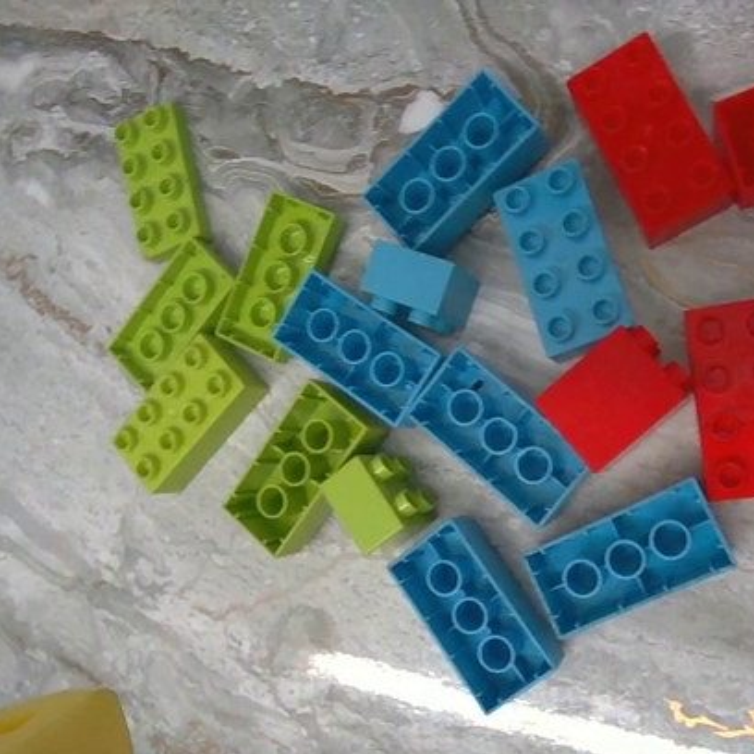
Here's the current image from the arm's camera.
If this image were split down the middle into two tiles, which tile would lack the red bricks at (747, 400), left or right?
left
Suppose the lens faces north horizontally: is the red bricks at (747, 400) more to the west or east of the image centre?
east
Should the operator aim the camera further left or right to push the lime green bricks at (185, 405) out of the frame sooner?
right
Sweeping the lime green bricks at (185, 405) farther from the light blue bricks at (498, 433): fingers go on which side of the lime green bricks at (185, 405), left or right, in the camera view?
right
